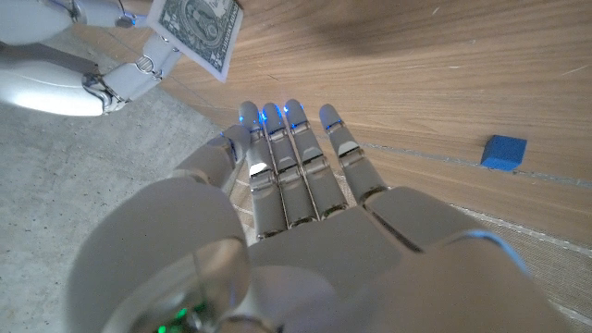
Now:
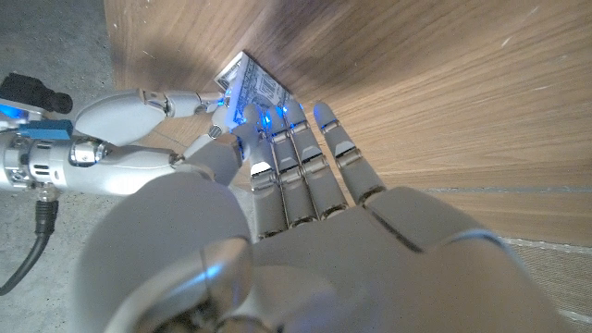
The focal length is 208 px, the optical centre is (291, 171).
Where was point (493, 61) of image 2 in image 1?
[424, 28]
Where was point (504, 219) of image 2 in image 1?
[416, 179]
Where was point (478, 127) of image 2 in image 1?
[407, 92]
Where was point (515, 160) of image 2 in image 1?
[429, 130]
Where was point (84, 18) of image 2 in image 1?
out of view
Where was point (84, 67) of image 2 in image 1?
out of view
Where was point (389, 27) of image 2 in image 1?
out of view
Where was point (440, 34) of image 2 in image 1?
out of view
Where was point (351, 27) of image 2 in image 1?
out of view
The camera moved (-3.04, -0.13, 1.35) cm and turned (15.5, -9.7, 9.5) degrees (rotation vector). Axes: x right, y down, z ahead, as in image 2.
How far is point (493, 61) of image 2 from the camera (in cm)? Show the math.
In image 1: (424, 28)
Lens distortion: small, but non-square pixels can throw off triangulation
Depth by eye ≈ 14.5 cm
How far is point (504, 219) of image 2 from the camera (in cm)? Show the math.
In image 1: (416, 179)
Lens distortion: small
Corrected for the turn = (416, 179) rotated by (-15.5, 9.7, -9.5) degrees = (481, 214)
Disparity in x = 481 - 504 = -23 px
Pixels from centre = 481 - 291 = 190 px
Depth = (focal length × move right - pixels from centre × move ahead) / disparity = (208 × (-3.04) - 190 × 1.35) / (-23) = (-632.32 - 256.5) / (-23) = -888.82 / (-23) = 38.6 cm
